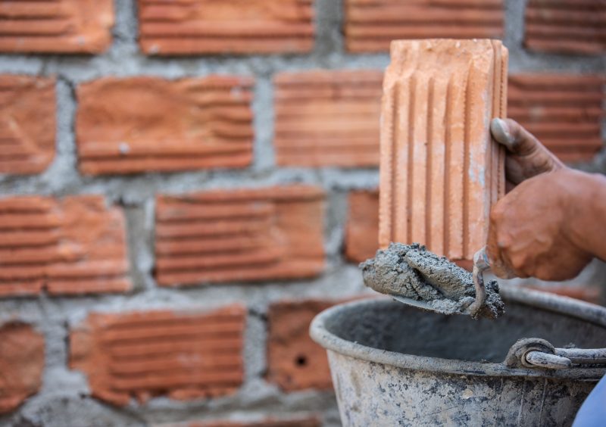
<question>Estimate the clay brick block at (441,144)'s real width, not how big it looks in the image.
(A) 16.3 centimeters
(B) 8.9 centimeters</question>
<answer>(B) 8.9 centimeters</answer>
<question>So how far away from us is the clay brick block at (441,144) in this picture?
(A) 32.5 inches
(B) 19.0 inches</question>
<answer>(A) 32.5 inches</answer>
